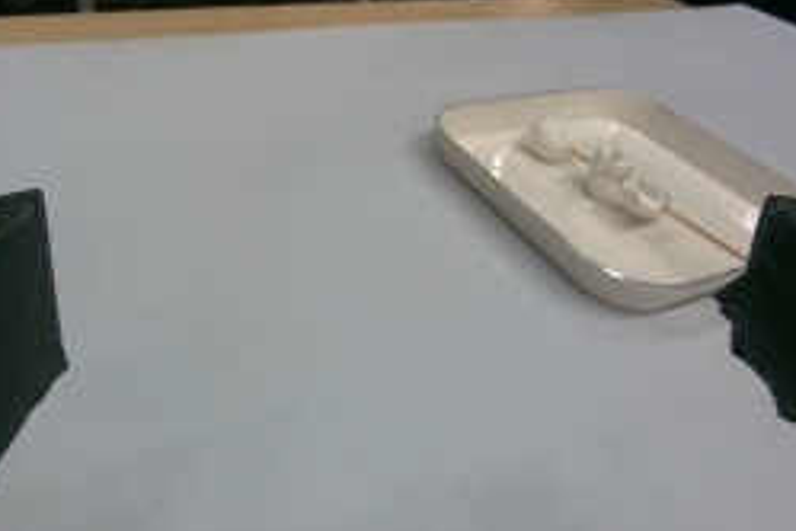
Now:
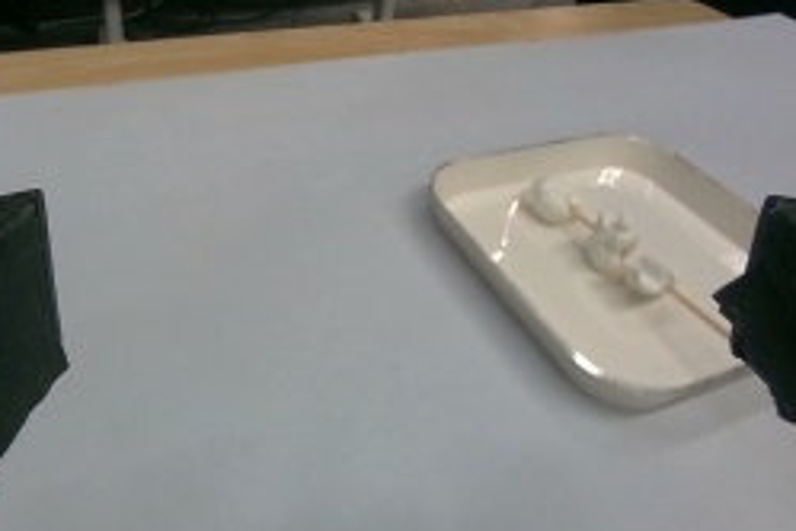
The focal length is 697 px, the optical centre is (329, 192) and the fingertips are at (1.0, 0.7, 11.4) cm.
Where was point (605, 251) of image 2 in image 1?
[604, 179]
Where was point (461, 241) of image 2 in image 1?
[471, 174]
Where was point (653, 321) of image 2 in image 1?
[651, 241]
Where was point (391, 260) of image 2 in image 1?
[403, 190]
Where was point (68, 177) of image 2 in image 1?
[75, 123]
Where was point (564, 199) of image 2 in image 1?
[562, 138]
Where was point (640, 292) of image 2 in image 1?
[639, 215]
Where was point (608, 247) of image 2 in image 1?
[607, 176]
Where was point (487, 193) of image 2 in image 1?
[488, 136]
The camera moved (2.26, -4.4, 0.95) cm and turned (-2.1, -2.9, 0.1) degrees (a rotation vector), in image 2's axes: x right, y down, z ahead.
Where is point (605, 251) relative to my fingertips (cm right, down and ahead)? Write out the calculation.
Same point in image 1: (604, 179)
Lens distortion: small
Without the rotation = (604, 179) rotated by (2.1, 2.9, -0.1) degrees = (646, 152)
Parallax in y = 152 - 251 = -99 px
Pixels from centre = 152 - 192 = -40 px
Depth = (focal length · move down - pixels from centre · move ahead) / parallax = (697 · (-4.4) - (-40) · 0.95) / (-99) = (-3066.8 - (-38)) / (-99) = -3028.8 / (-99) = 30.6 cm
Right of the camera = (x - centre x) · depth / focal length = (605 - 329) · 30.6 / 697 = 12.1 cm
Down from the camera = (y - centre y) · depth / focal length = (251 - 192) · 30.6 / 697 = 2.6 cm
Offset = (right, down, depth) - fingertips = (12.1, 2.6, 30.6) - (1.0, 0.7, 11.4) = (11.1, 1.9, 19.2) cm
Between the fingers? no
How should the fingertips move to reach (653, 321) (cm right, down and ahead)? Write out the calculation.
Same point in image 1: (651, 241)
Lens distortion: small
Without the rotation = (651, 241) rotated by (2.1, 2.9, -0.1) degrees = (694, 216)
Parallax in y = 216 - 321 = -105 px
Pixels from centre = 216 - 192 = 24 px
Depth = (focal length · move down - pixels from centre · move ahead) / parallax = (697 · (-4.4) - 24 · 0.95) / (-105) = (-3066.8 - 22.8) / (-105) = -3089.6 / (-105) = 29.4 cm
Right of the camera = (x - centre x) · depth / focal length = (653 - 329) · 29.4 / 697 = 13.7 cm
Down from the camera = (y - centre y) · depth / focal length = (321 - 192) · 29.4 / 697 = 5.4 cm
Offset = (right, down, depth) - fingertips = (13.7, 5.4, 29.4) - (1.0, 0.7, 11.4) = (12.7, 4.7, 18.0) cm
Between the fingers? no
